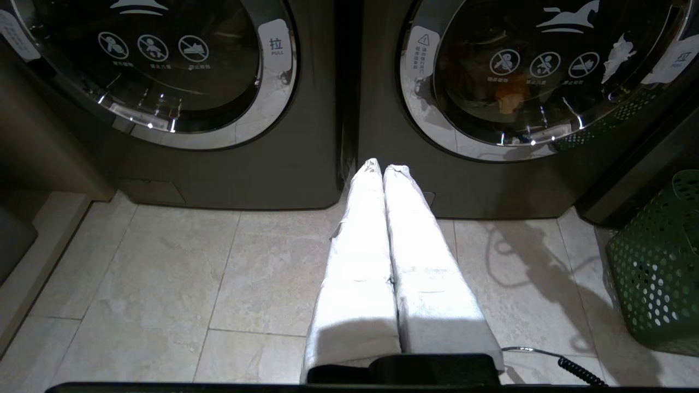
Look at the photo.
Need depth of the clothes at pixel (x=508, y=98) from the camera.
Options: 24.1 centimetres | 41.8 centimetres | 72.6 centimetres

72.6 centimetres

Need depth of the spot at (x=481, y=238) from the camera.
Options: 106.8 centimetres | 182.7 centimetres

106.8 centimetres

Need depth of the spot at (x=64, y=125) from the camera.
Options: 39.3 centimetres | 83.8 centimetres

83.8 centimetres

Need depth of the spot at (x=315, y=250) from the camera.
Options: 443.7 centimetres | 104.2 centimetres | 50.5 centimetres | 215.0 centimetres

104.2 centimetres

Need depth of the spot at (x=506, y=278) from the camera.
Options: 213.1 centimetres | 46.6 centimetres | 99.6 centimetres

99.6 centimetres

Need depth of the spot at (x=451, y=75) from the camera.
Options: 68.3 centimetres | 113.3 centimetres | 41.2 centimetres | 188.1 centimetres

68.3 centimetres

